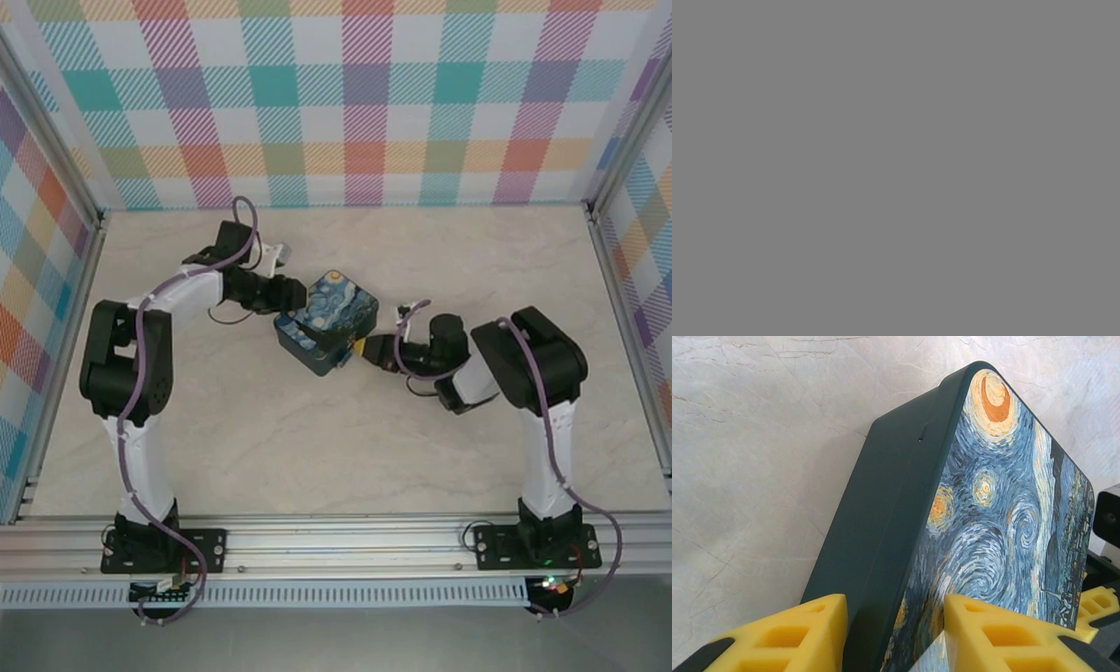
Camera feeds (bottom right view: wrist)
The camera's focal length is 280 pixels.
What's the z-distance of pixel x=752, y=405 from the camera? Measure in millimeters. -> 128 mm
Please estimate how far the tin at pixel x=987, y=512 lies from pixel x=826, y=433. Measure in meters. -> 0.094 m
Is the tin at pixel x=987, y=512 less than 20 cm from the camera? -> yes
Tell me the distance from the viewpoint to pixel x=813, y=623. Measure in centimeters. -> 7.0 cm
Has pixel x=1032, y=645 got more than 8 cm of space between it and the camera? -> no
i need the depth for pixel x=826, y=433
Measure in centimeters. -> 14.9 cm
